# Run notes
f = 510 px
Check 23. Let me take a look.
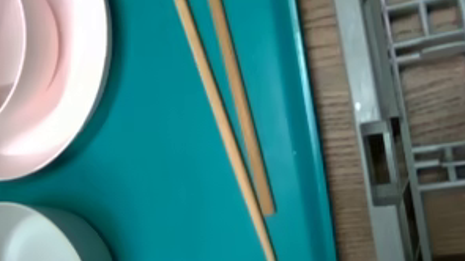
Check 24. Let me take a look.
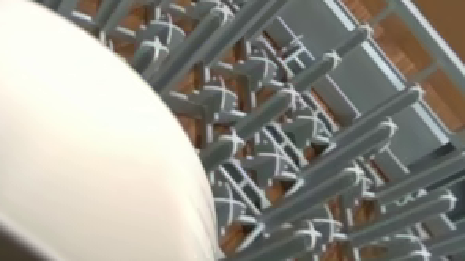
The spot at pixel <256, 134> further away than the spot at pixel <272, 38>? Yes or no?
no
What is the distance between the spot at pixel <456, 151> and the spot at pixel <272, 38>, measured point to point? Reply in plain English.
The distance is about 16.1 cm.
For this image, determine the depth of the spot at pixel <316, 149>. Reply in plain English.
Somewhere near 37.2 cm.
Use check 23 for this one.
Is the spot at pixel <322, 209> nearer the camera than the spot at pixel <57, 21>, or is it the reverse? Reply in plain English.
The spot at pixel <322, 209>, by the look of it.
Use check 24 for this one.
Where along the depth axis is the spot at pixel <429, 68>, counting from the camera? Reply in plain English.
That's 36.4 cm.
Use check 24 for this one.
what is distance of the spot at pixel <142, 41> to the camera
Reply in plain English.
31.6 cm from the camera.
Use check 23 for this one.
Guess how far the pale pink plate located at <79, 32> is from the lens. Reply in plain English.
Somewhere near 31.3 cm.
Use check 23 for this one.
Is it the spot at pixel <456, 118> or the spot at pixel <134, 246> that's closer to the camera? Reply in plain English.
That would be the spot at pixel <456, 118>.
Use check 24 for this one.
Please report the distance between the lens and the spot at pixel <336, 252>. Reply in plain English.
Estimated at 34.0 cm.
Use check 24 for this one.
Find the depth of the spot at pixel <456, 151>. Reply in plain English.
The spot at pixel <456, 151> sits about 37.6 cm away.
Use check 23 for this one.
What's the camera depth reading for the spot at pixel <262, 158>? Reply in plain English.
Looks like 29.3 cm.
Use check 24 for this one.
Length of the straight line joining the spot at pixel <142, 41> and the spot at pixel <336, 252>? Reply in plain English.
Best guess: 18.5 cm.
